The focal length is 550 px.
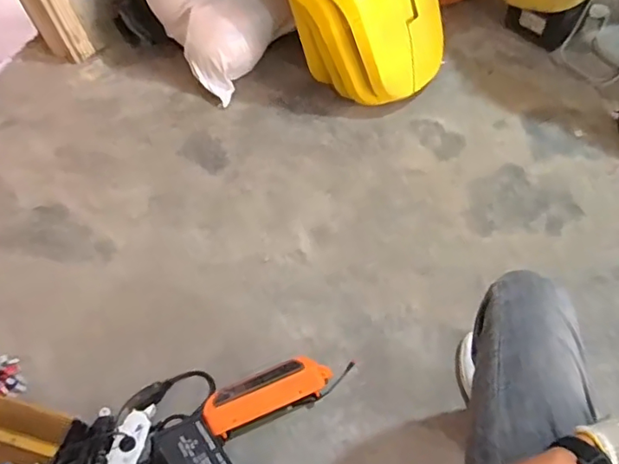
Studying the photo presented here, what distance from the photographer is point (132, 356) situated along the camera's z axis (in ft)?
3.692

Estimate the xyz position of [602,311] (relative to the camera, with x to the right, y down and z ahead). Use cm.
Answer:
(61.6, 16.7, 110.0)

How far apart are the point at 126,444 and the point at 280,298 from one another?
40.2 cm

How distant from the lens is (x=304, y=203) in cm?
130.7

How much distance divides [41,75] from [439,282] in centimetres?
127.1

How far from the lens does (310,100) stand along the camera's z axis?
1593 mm

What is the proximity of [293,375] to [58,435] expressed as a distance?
1.429 feet

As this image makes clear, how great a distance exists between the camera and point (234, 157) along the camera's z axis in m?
1.415

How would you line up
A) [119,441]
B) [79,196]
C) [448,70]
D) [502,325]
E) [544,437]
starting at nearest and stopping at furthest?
[544,437] < [502,325] < [119,441] < [79,196] < [448,70]

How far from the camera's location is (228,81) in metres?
1.515

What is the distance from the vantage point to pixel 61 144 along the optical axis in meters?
1.449

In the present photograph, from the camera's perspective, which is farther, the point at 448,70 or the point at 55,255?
the point at 448,70

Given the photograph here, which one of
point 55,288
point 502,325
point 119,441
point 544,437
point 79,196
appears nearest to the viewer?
point 544,437

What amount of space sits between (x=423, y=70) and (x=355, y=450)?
0.976m

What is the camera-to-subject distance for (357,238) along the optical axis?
1247 mm

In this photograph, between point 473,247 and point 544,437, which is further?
point 473,247

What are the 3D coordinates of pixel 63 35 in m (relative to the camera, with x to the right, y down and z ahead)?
(-0.678, -0.542, 1.599)

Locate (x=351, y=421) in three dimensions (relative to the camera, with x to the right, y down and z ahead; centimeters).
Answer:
(8.0, 36.0, 102.2)

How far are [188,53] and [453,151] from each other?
74.5cm

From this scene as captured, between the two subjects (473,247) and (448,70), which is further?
(448,70)

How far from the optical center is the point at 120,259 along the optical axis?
1.255 meters

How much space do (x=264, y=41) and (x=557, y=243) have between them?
0.907 metres

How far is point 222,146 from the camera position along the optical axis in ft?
4.697
